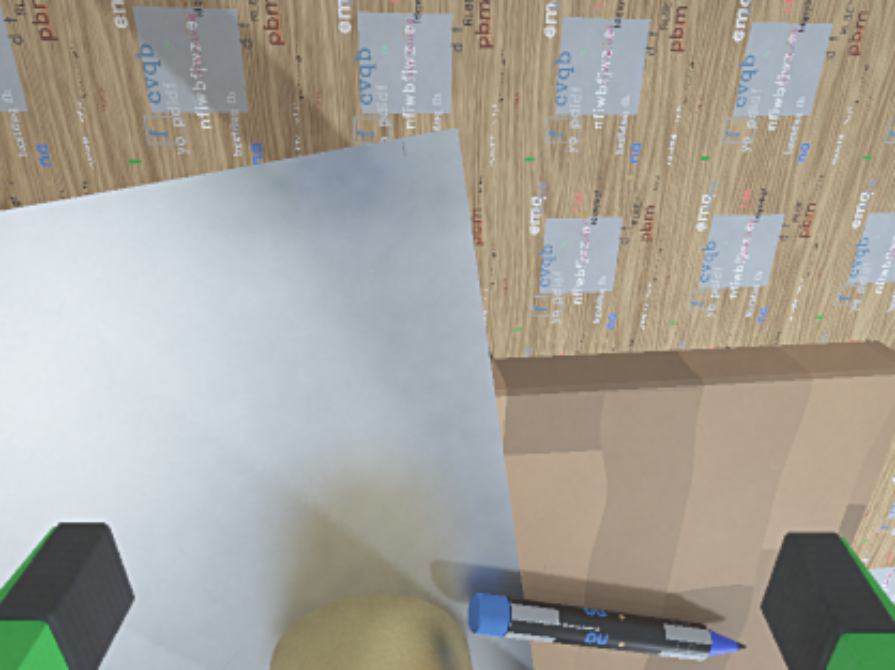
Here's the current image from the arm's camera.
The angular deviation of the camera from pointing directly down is 26 deg.
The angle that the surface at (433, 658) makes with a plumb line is 0 deg.
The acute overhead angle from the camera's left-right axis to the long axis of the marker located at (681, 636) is 18 deg.
